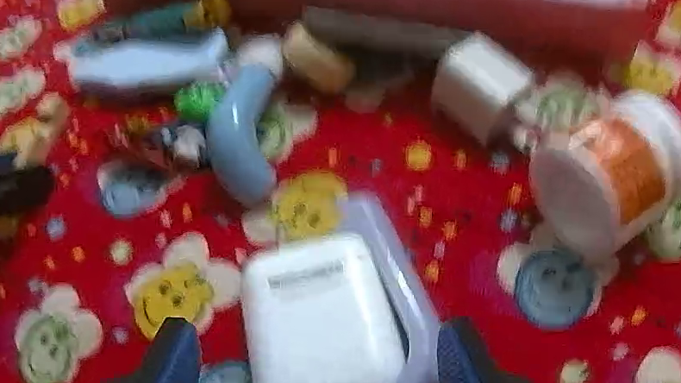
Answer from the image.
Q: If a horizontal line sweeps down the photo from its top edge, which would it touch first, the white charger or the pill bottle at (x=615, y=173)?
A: the white charger
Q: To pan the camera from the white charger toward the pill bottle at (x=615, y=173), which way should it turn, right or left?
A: right
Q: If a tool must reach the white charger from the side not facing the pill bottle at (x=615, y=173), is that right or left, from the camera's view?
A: left
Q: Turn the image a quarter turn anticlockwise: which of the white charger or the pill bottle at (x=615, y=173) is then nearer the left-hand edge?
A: the white charger
